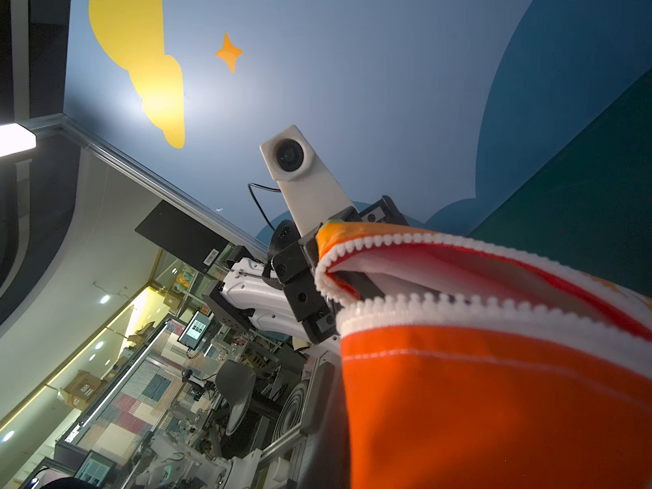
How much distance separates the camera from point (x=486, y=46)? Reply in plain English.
Looking through the camera, point (x=486, y=46) is about 44.7 centimeters away.
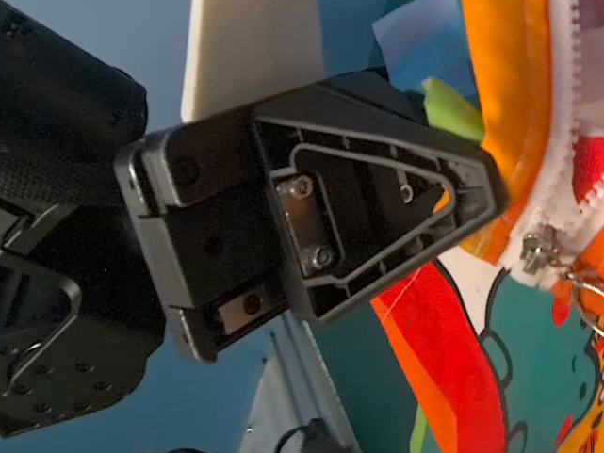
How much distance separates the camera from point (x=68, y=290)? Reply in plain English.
Looking through the camera, point (x=68, y=290) is about 29.3 centimeters away.
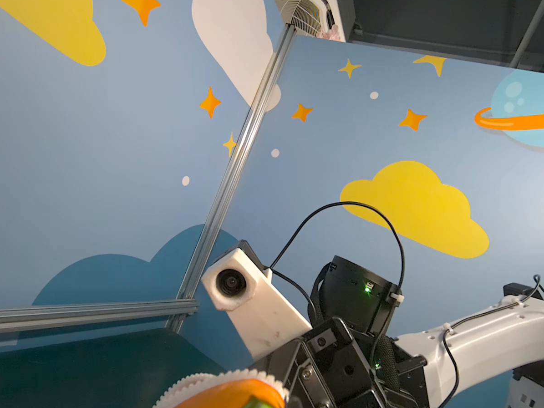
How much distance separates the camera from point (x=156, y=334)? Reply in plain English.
Looking through the camera, point (x=156, y=334) is about 80.5 centimeters away.
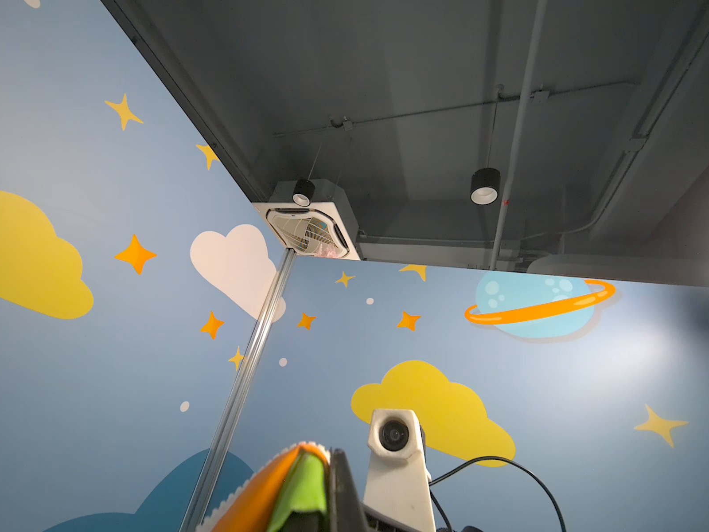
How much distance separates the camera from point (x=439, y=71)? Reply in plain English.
Looking through the camera, point (x=439, y=71) is about 186.4 centimeters away.
